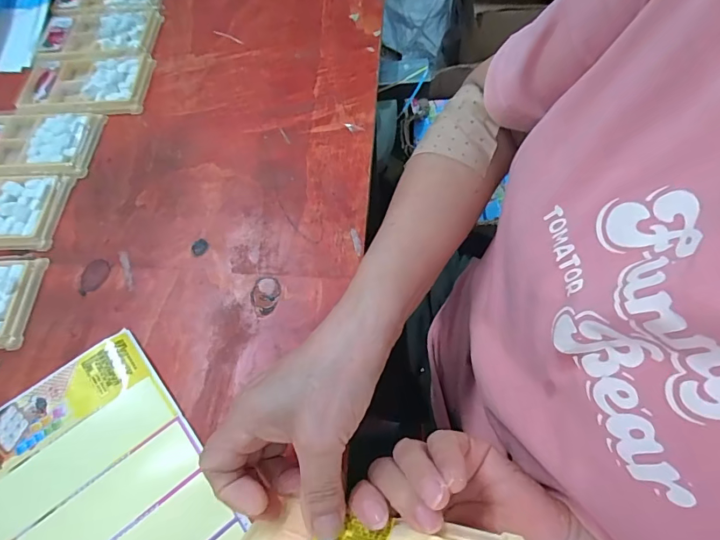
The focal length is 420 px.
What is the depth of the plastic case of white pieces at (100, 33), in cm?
47.2
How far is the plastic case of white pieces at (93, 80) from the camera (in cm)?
43.9
